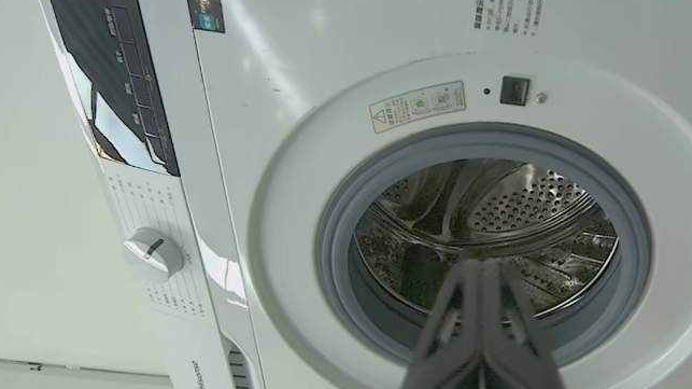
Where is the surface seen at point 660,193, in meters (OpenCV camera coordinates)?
(0.277, -0.004, 0.432)

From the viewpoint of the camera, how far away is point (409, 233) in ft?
3.17

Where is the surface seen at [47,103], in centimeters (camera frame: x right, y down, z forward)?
(-58.8, -17.6, 125.1)

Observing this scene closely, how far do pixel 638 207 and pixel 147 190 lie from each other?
45.1 cm

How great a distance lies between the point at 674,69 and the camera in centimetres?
35.9

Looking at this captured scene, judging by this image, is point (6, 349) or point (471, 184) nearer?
point (471, 184)

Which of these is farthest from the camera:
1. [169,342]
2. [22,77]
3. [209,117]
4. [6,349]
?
[6,349]

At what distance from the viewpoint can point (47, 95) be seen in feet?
4.06

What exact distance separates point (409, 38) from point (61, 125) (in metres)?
1.07

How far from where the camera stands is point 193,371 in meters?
0.68

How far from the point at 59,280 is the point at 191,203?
47.37 inches

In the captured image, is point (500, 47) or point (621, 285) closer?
point (500, 47)

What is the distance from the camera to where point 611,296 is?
1.682 ft

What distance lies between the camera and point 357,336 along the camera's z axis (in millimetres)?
613

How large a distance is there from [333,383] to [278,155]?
302 mm

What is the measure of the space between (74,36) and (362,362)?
42.1cm

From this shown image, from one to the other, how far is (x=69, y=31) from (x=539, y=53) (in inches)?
14.01

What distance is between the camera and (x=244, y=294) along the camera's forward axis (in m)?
0.58

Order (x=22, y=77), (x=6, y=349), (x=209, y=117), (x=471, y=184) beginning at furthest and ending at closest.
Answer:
(x=6, y=349) → (x=22, y=77) → (x=471, y=184) → (x=209, y=117)

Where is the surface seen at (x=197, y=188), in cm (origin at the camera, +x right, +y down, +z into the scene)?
(-12.8, -0.4, 51.7)

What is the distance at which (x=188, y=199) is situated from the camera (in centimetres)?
52.7

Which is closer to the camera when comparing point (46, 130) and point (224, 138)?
point (224, 138)

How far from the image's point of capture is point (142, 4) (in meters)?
0.43
